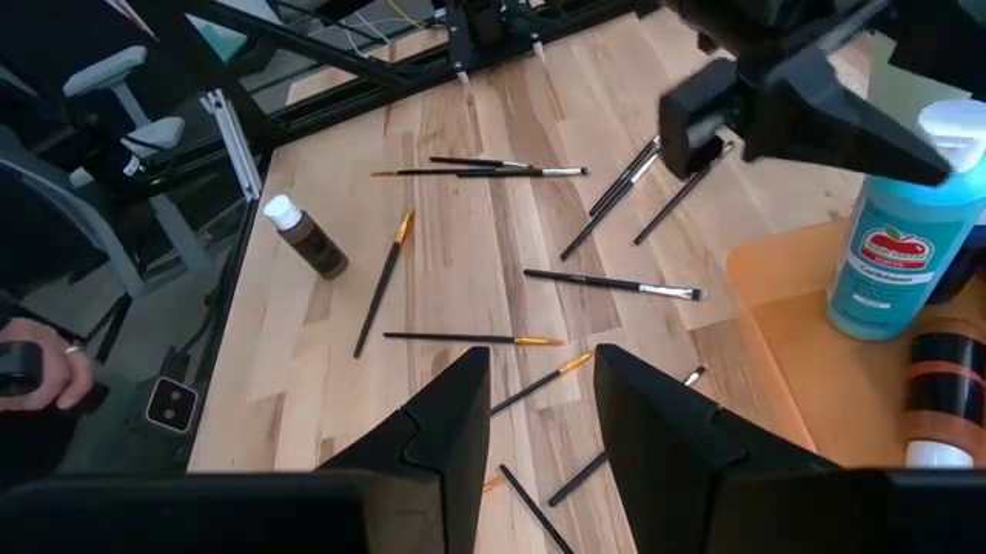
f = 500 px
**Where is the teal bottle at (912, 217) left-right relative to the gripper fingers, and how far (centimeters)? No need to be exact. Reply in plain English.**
The off-center distance of the teal bottle at (912, 217) from the gripper centerline is 18 cm to the right.

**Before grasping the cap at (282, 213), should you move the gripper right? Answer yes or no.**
no

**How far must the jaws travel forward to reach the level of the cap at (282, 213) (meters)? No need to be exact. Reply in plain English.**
Along where the gripper points, the separation between its tips and the cap at (282, 213) is 0.35 m.

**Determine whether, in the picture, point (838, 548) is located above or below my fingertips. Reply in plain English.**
Point (838, 548) appears below the fingertips in the picture.

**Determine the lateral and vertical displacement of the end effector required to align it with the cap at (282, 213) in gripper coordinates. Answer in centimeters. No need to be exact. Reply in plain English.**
In the end effector's frame, pointing the fingers straight at the cap at (282, 213) calls for a shift of 22 cm to the left and 5 cm down.

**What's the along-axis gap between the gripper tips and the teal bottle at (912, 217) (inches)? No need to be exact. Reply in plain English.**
Along the tool axis, the teal bottle at (912, 217) sits beyond the tool tip by 5 in.

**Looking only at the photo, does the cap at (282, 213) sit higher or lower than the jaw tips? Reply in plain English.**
In the photo, the cap at (282, 213) appears higher than the jaw tips.

